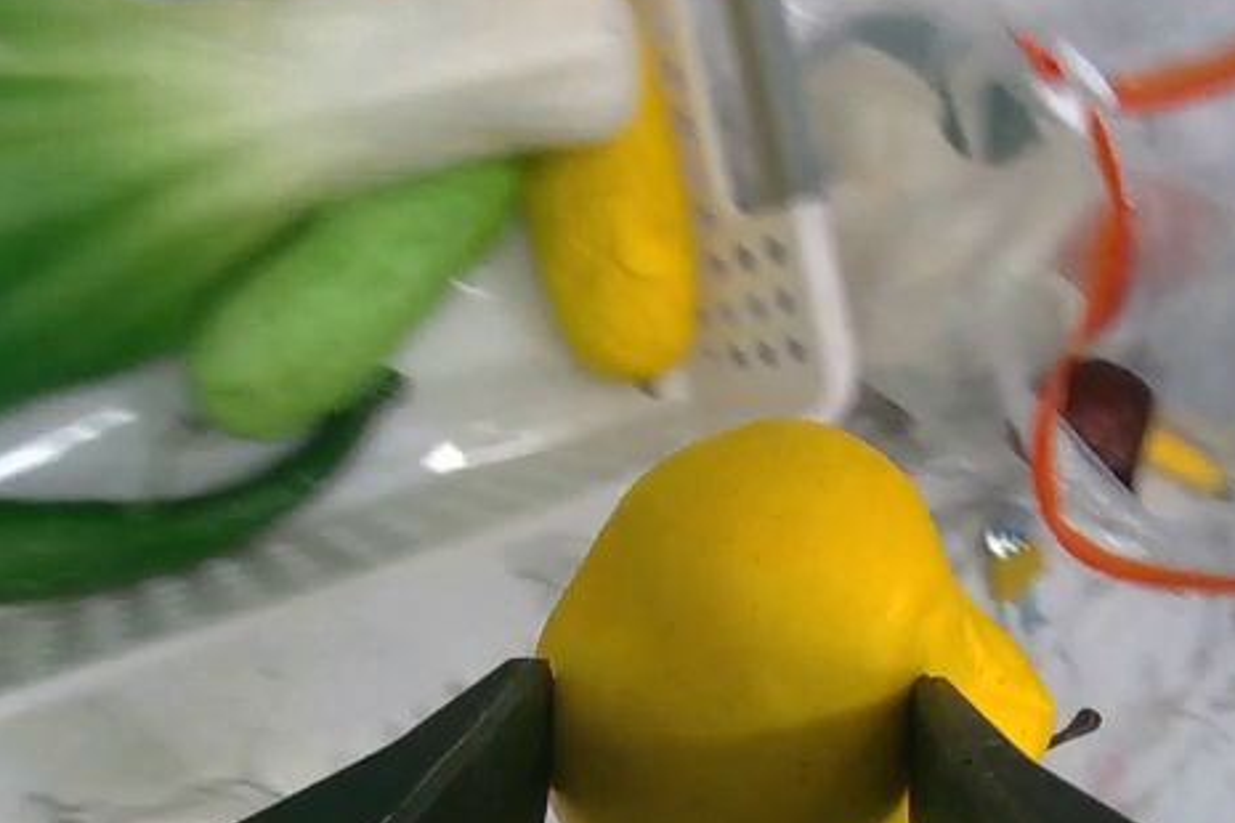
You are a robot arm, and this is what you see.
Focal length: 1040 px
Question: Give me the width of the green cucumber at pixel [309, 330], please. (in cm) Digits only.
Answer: 3.7

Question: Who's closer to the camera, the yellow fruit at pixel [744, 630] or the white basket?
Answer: yellow fruit

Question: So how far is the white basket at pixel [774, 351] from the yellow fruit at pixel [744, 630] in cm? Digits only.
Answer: 21.0

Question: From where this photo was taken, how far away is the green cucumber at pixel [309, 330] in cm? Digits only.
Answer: 26.8

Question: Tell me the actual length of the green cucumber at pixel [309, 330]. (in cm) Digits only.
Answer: 9.7

